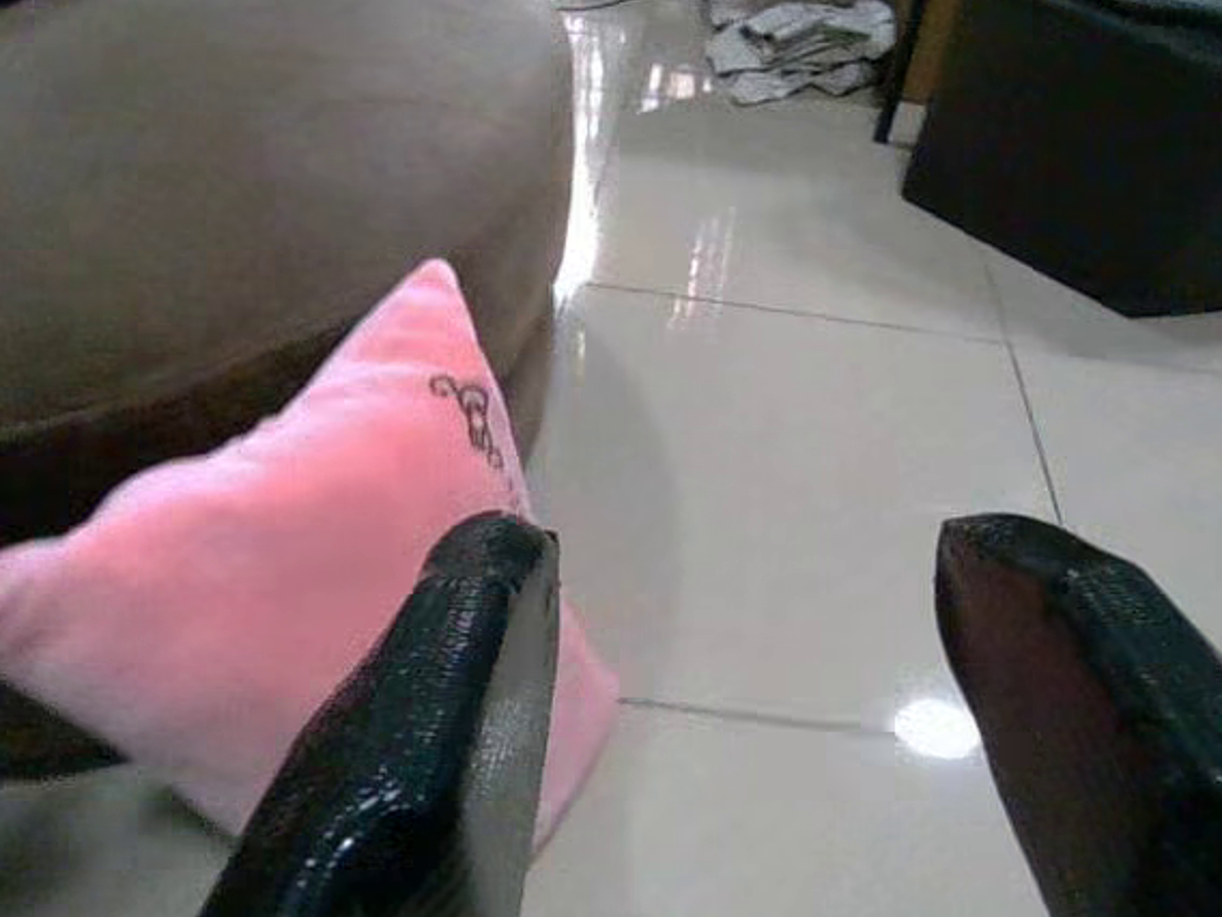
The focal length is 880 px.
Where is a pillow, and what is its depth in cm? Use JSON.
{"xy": [280, 575], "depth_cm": 37.5}
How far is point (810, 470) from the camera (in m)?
0.871
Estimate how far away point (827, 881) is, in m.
0.618
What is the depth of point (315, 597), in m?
0.386
